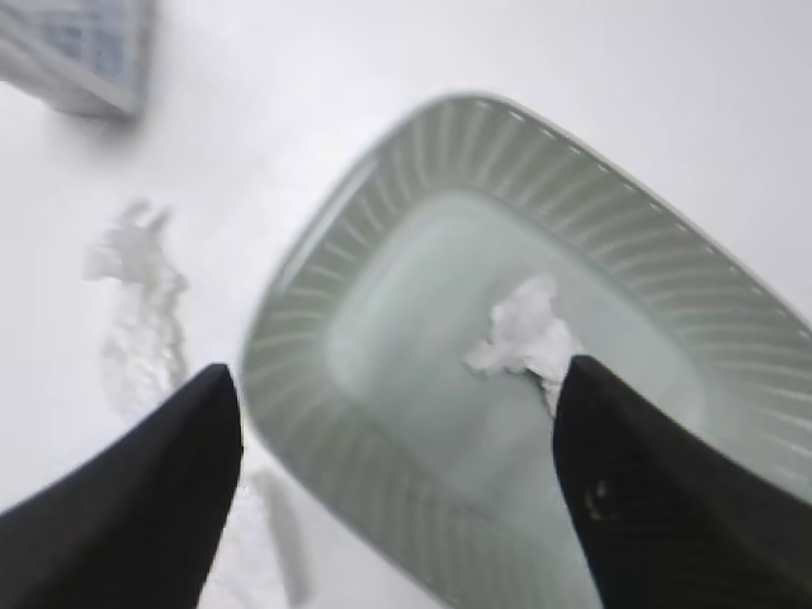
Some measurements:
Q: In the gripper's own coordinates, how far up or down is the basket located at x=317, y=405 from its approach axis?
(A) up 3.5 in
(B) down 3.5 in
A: B
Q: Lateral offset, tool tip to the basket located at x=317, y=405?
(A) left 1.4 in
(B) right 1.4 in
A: A
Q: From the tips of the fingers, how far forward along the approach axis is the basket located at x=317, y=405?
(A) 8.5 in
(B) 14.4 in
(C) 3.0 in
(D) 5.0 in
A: D
